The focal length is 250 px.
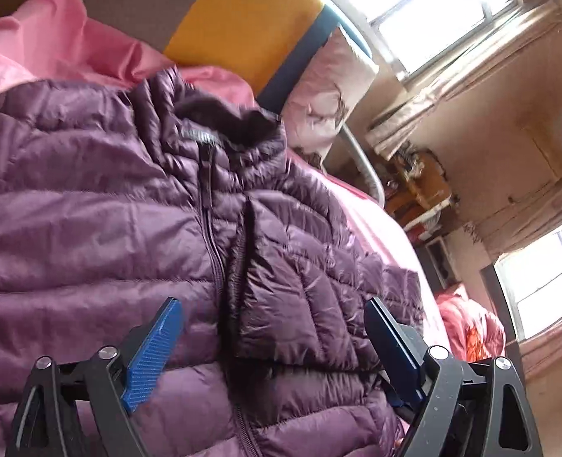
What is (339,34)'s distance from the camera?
26.89 inches

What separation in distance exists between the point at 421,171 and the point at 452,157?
72.8 centimetres

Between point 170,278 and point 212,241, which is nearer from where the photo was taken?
point 170,278

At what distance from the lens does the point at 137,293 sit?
4.73 inches

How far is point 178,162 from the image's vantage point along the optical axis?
0.192m

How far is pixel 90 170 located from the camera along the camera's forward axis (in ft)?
0.419

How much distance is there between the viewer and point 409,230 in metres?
2.333

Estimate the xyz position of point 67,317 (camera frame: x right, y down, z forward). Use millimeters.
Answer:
(-102, 42, 84)

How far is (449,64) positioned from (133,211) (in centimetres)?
193.1

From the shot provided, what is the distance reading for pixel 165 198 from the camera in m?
0.173

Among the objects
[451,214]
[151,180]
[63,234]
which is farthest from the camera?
[451,214]

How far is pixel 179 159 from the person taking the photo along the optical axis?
0.195 metres

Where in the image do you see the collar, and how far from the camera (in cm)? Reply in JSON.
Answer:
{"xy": [213, 123], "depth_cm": 25.4}

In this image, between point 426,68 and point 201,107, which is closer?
point 201,107

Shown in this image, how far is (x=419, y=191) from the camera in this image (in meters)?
1.814

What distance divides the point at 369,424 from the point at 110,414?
24.2cm

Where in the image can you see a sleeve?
(287,272)

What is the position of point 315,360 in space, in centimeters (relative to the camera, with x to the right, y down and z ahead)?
(2.5, 9.4, 16.5)

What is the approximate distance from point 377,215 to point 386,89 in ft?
4.125
